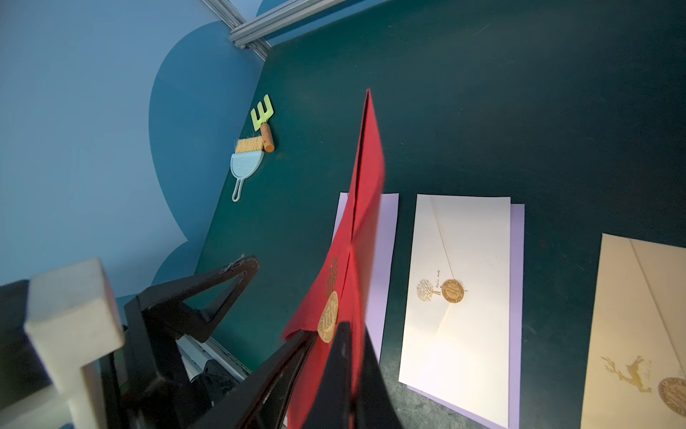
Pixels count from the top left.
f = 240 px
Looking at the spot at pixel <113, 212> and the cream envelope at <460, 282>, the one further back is the spot at pixel <113, 212>.
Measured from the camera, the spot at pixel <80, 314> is 89 mm away.
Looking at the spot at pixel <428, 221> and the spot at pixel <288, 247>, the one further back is the spot at pixel <288, 247>.
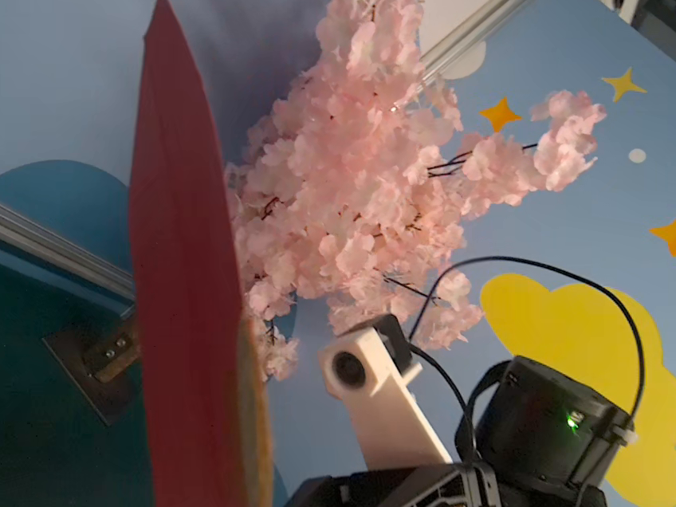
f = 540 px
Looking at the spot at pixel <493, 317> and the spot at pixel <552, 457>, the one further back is the spot at pixel <493, 317>.
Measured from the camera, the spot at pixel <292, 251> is 651 mm away.
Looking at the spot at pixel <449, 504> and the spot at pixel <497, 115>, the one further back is the spot at pixel <497, 115>.
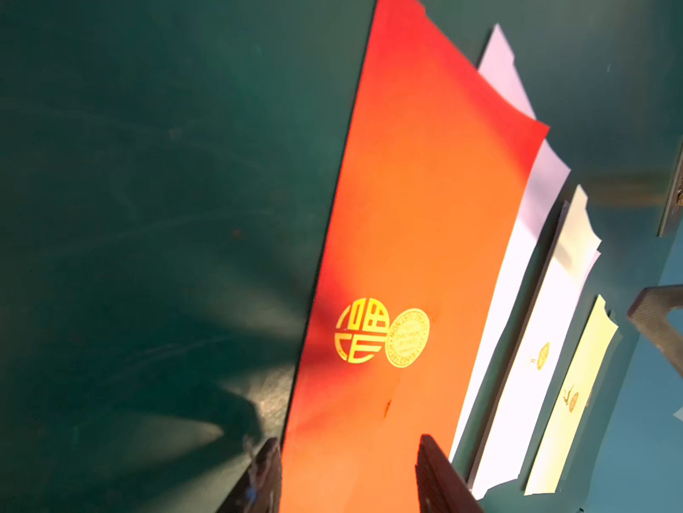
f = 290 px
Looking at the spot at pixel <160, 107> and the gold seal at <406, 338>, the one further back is the gold seal at <406, 338>.
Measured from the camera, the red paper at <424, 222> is 121 mm away.
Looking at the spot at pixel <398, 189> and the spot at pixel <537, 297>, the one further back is the spot at pixel <537, 297>.
